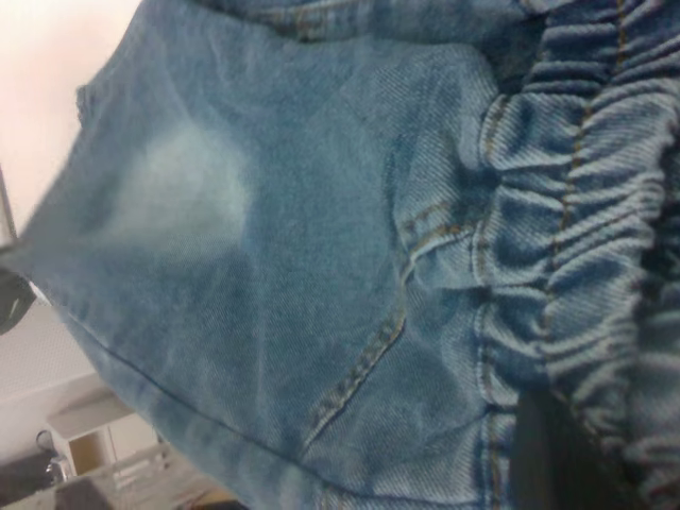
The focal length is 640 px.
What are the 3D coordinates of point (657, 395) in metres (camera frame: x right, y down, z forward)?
(0.052, 0.022, 0.104)

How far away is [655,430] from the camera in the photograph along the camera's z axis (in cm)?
10.7

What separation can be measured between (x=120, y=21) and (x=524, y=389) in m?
0.413

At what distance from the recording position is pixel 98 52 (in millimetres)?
486

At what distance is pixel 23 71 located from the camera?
2.102ft

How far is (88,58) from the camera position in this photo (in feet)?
1.655

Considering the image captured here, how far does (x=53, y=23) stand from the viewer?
54.1 cm

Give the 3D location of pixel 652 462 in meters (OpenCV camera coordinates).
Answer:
(0.052, 0.033, 0.107)

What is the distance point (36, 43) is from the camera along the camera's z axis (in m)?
0.589

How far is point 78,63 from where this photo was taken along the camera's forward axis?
52.3cm

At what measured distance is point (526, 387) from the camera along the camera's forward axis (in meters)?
0.118

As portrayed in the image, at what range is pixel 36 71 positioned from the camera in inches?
24.07

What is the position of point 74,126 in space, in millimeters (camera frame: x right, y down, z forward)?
(-227, -117, 571)
